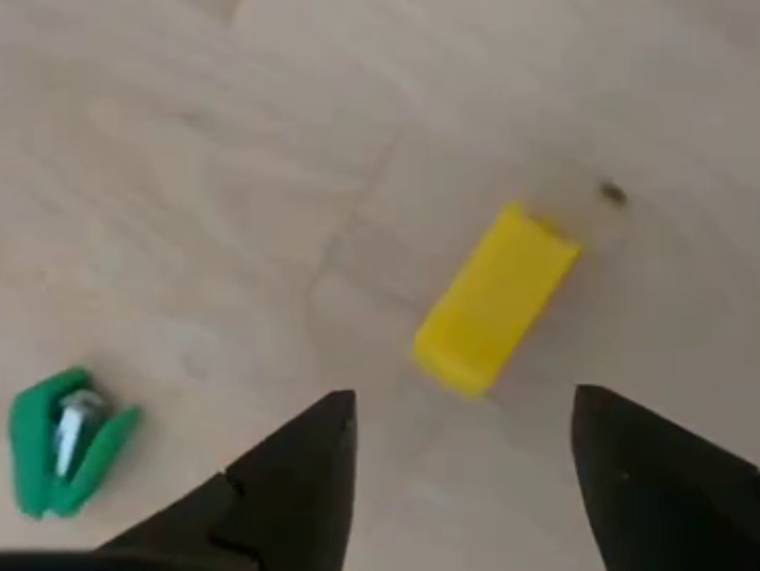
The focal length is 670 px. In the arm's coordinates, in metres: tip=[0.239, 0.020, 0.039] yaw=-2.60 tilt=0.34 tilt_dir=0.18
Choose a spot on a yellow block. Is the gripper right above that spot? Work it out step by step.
Yellow block: pixel (494, 300)
Going straight down, the gripper lands at: (490, 367)
Error right in the picture ≈ -0.001 m
Error up in the picture ≈ 0.012 m
Picture right, in the arm's axes = (cos(yaw), sin(yaw)) = (cos(-2.60), sin(-2.60)) = (-0.857, -0.516)
Picture up, in the arm's axes = (-sin(yaw), cos(yaw)) = (0.516, -0.857)
Move = error right × picture right + error up × picture up = -0.001 × (-0.857, -0.516) + 0.012 × (0.516, -0.857) = (0.007, -0.010) m
New position = tip + move = (0.239, 0.020) + (0.007, -0.010) = (0.246, 0.010) m
Length of the move = √(0.007² + (-0.010)²) = 0.012 m
Lined up (within 0.02 m)? 0.012 < 0.02, so yes
